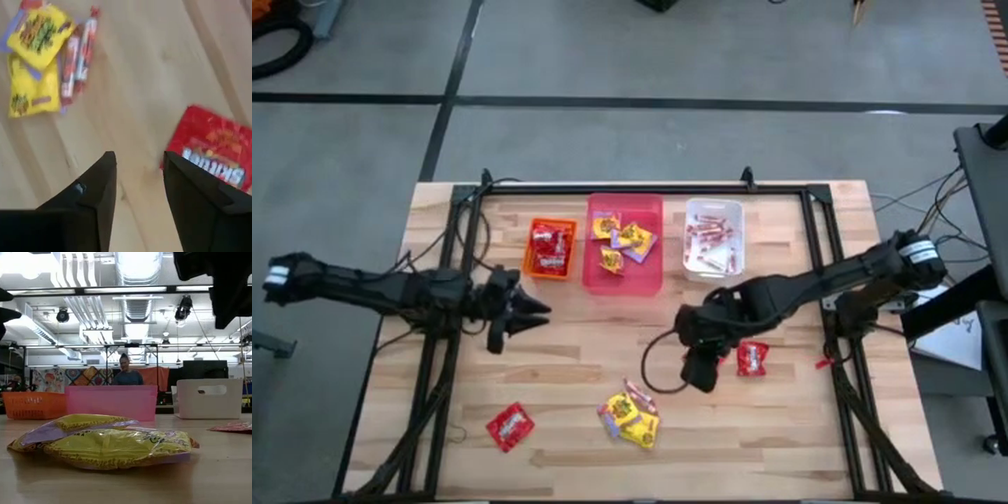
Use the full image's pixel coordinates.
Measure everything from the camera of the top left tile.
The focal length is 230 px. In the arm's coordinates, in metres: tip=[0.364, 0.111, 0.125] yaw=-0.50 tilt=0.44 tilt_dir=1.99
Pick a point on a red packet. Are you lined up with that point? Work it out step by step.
Red packet: pixel (221, 148)
Going straight down, the gripper lands at: (179, 132)
Error right in the picture ~ 0.039 m
Error up in the picture ~ -0.014 m
Picture right, in the arm's axes = (cos(yaw), sin(yaw)) = (cos(-0.50), sin(-0.50)) = (0.878, -0.479)
Picture up, in the arm's axes = (-sin(yaw), cos(yaw)) = (0.479, 0.878)
Move = error right * picture right + error up * picture up = 0.039 * (0.878, -0.479) + (-0.014) * (0.479, 0.878) = (0.028, -0.031) m
New position = tip + move = (0.364, 0.111) + (0.028, -0.031) = (0.392, 0.080) m
Distance to move = sqrt(0.028**2 + (-0.031)**2) = 0.042 m
Lined up (within 0.02 m)? 0.042 >= 0.02, so no
